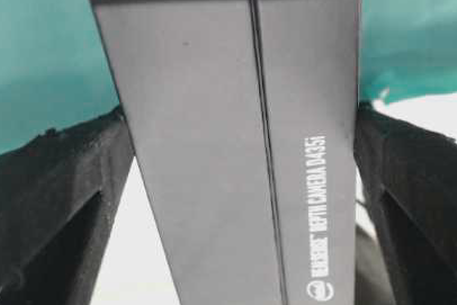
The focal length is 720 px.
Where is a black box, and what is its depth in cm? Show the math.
Position in the image: (224, 56)
Endpoints: (113, 77), (358, 77)
Span in the image = 358 - 113 = 245 px
Physical span ≈ 5.1 cm
Depth = focal length × physical span / span in the image = 720 × 5.1 / 245 = 15.0 cm
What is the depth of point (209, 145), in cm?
16.1
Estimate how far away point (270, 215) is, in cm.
17.6
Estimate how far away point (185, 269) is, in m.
0.190
